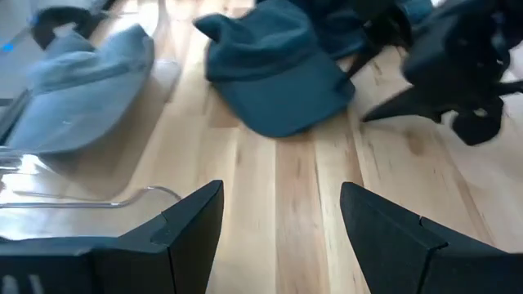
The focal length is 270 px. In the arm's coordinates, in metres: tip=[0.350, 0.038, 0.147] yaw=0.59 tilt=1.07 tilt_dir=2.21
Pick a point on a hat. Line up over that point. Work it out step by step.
Hat: at (280, 82)
Going straight down, the gripper lands at: (290, 285)
Offset right in the image ≈ 0.002 m
Offset up in the image ≈ 0.201 m
Image right, in the arm's axes = (cos(yaw), sin(yaw)) = (cos(0.59), sin(0.59)) = (0.831, 0.556)
Image up, in the arm's axes = (-sin(yaw), cos(yaw)) = (-0.556, 0.831)
Move = offset right · image right + offset up · image up = 0.002 · (0.831, 0.556) + 0.201 · (-0.556, 0.831) = (-0.110, 0.168) m
Target = tip + move = (0.350, 0.038) + (-0.110, 0.168) = (0.240, 0.206) m
Length of the move = √((-0.110)² + 0.168²) = 0.201 m
Lined up to begin with (within 0.02 m)? 0.201 ≥ 0.02, so no
